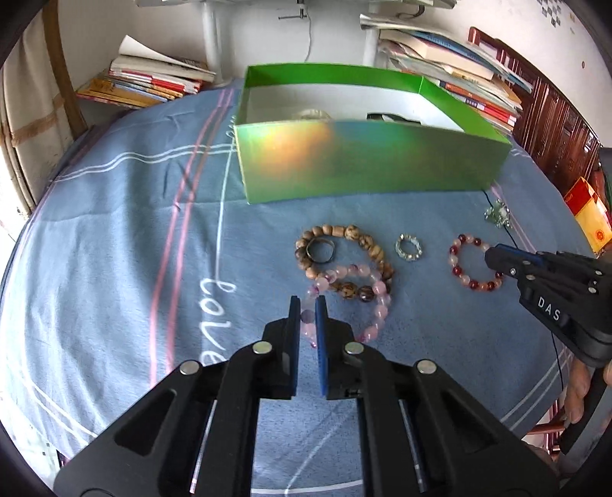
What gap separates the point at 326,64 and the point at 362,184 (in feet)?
0.676

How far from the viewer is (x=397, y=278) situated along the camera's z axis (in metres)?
0.157

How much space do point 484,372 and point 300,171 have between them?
204 millimetres

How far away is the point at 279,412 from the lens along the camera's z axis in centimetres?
10.5

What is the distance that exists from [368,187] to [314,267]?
3.52 inches

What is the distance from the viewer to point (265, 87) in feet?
0.897

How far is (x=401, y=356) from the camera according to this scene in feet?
0.409

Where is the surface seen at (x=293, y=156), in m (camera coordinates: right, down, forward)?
(-0.009, -0.061, 0.158)

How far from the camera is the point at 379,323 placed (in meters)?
0.138

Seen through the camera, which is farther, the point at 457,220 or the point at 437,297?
the point at 457,220

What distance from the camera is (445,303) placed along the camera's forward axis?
0.476ft

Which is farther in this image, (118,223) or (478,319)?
(118,223)

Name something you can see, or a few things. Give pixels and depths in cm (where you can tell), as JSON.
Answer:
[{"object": "blue cloth", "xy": [115, 237], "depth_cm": 16.7}, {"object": "brown wooden bracelet", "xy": [354, 231]}, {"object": "dark ring", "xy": [320, 250]}, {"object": "pink bracelet", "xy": [381, 301]}]

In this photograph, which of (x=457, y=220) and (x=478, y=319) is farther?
(x=457, y=220)

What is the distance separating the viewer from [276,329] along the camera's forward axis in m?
0.090

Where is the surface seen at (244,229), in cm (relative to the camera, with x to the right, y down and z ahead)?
(-4.7, -1.0, 17.7)

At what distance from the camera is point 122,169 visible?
22.0cm

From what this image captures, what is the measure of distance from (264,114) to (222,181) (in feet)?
0.472
